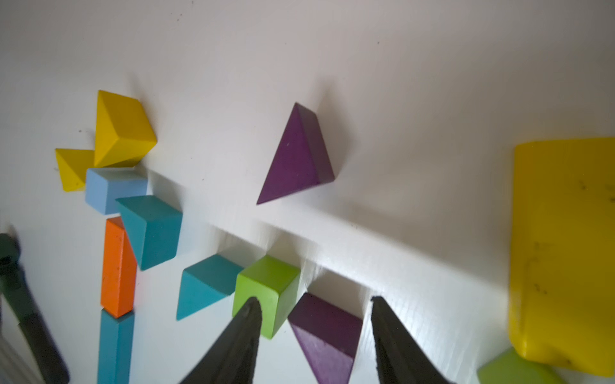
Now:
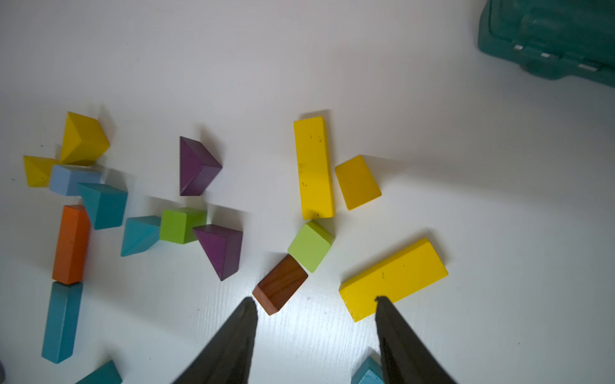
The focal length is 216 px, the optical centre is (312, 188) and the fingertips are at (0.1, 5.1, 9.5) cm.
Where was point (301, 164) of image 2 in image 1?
[540, 244]
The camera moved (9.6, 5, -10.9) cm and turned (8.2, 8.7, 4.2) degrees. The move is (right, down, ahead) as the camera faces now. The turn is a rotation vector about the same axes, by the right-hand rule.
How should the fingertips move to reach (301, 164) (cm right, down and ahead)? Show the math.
Match in image 1: (540, 244)
Lens distortion: small
Without the rotation = (540, 244) rotated by (-8.2, -8.7, -4.2) degrees = (491, 254)
Shift in x = 491 − 301 = 190 px
Pixels from centre = 491 − 312 = 179 px
Depth = (focal length × move right − pixels from centre × move ahead) / shift = (216 × 9.6 − 179 × (-10.9)) / 190 = (2073.6 − (-1951.1)) / 190 = 4024.7 / 190 = 21.2 cm
Right of the camera ≈ -1.0 cm
Down from the camera ≈ -2.2 cm
From the fingertips = (right, down, depth) − fingertips = (-1.0, -2.2, 21.2) − (0.1, 5.1, 9.5) = (-1.1, -7.3, 11.7) cm
Would closing now pinch that exact spot? no
